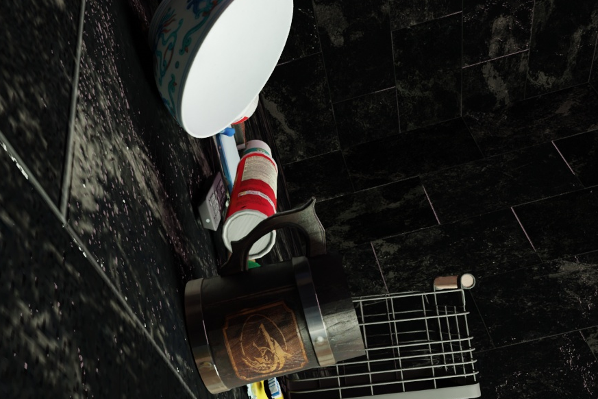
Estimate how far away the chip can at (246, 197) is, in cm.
68.2
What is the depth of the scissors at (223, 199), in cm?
70.7
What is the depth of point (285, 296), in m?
0.395
